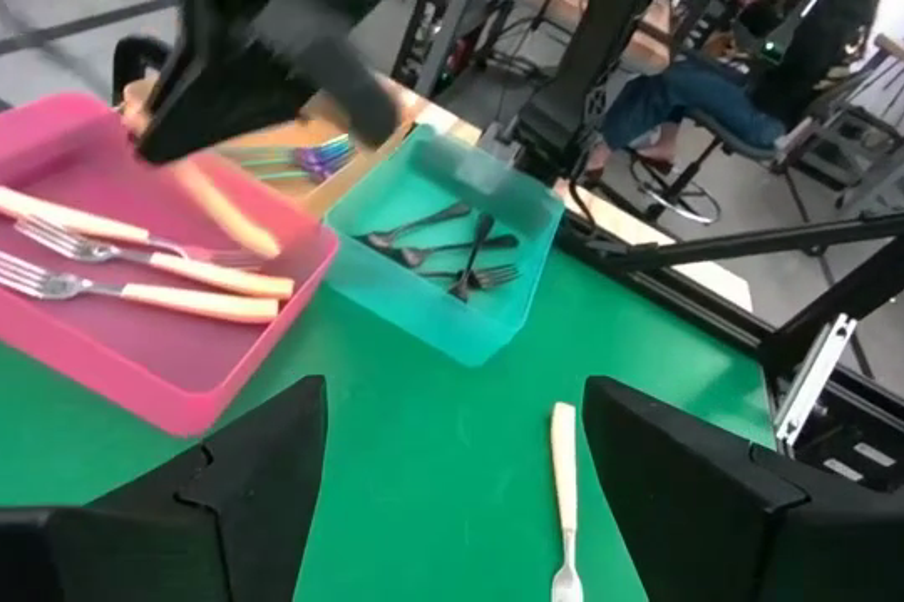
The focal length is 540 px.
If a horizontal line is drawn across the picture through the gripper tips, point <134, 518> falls below it.
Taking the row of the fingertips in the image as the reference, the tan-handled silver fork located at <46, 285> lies above it.
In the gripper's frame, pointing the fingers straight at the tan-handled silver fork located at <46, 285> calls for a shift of 26.3 cm to the left and 5.9 cm down.
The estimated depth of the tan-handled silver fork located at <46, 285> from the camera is 37.4 cm.
